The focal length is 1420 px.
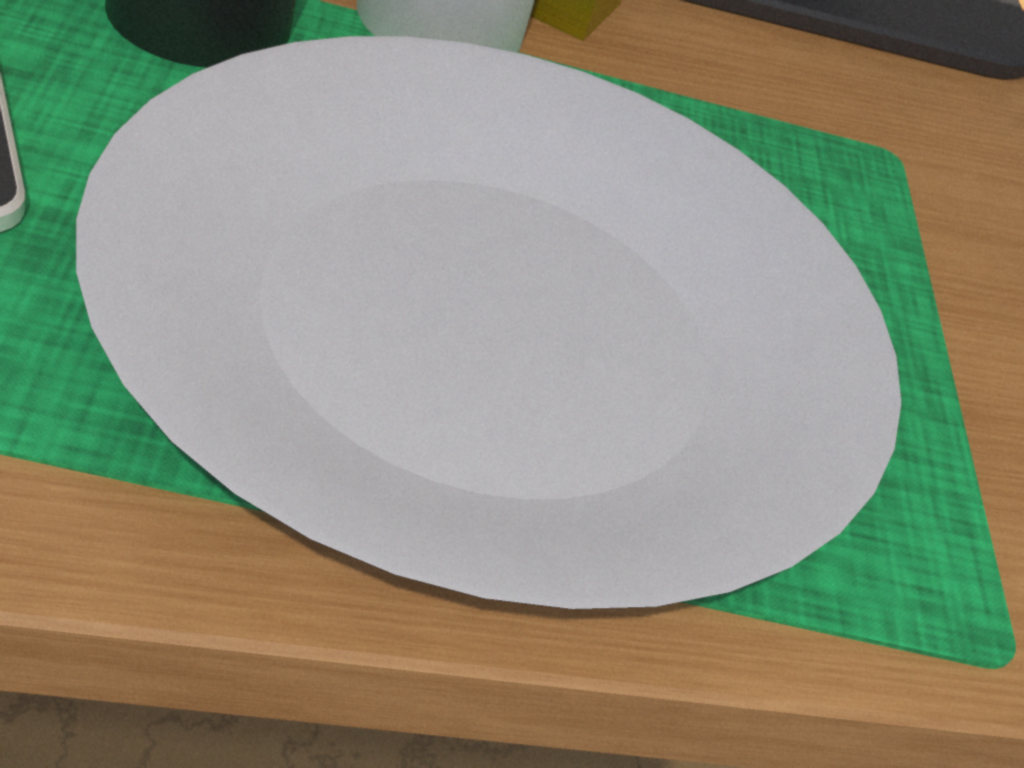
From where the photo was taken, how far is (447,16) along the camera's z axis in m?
0.469

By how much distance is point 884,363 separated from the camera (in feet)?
1.265

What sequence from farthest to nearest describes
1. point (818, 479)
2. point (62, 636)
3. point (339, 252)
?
point (339, 252) → point (818, 479) → point (62, 636)

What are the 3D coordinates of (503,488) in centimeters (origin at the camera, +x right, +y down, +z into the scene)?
(-0.2, 2.5, 34.5)

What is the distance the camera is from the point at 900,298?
451 millimetres

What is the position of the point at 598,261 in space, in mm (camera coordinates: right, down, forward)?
(26, -36, 419)

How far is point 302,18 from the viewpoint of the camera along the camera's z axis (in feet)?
1.579

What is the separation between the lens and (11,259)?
0.365m

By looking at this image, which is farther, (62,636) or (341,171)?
(341,171)

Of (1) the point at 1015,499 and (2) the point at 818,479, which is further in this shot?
(1) the point at 1015,499

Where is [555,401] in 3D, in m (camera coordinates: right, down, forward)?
(0.011, 0.005, 0.371)

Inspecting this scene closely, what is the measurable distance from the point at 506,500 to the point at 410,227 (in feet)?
0.337

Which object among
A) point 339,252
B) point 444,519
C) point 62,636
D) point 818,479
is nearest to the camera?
point 62,636

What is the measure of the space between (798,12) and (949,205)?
0.365 feet

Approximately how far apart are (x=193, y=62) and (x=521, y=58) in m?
0.103

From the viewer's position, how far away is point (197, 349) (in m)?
0.341

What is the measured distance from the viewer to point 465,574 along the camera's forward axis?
0.300 metres

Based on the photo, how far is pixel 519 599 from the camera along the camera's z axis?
29.6cm

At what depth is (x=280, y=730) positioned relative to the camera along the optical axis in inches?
41.11

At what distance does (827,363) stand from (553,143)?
0.114m

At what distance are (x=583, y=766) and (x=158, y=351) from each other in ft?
2.712

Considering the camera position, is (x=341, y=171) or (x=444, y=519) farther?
(x=341, y=171)

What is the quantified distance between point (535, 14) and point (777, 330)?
0.182 metres
